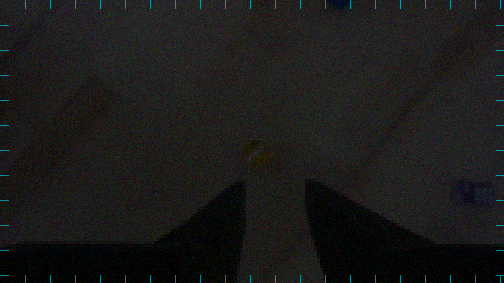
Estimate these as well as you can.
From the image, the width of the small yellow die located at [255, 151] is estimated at 16 millimetres.
